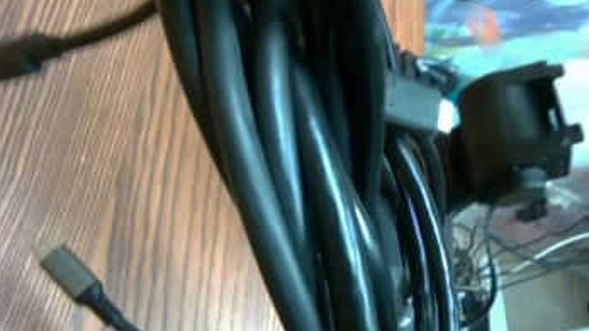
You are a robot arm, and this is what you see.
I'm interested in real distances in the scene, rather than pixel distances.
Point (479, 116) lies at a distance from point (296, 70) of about 31.2 cm.
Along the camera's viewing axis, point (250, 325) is 36.5 cm out.
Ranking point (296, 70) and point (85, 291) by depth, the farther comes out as point (85, 291).
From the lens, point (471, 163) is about 36.2 cm away.
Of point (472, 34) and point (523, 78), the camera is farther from point (472, 34).
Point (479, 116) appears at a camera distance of 36.3 cm.
